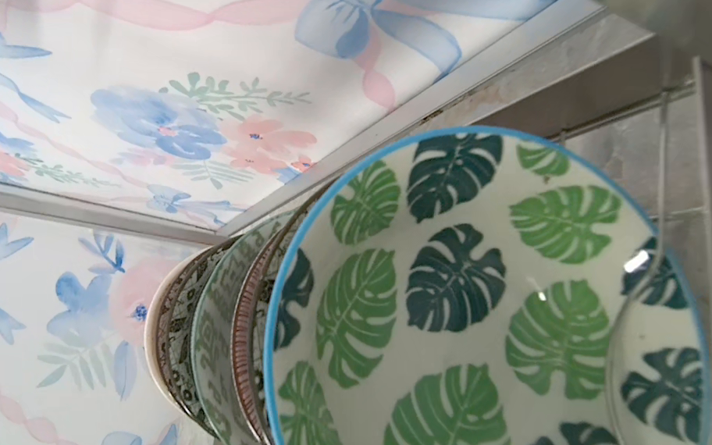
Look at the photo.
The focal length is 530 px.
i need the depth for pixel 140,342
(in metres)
0.877
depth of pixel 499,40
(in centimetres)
33.9
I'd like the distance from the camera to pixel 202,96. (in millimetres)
466
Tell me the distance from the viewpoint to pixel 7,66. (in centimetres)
45.9
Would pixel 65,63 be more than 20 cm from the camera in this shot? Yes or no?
Yes
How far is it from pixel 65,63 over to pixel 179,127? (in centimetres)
11.9
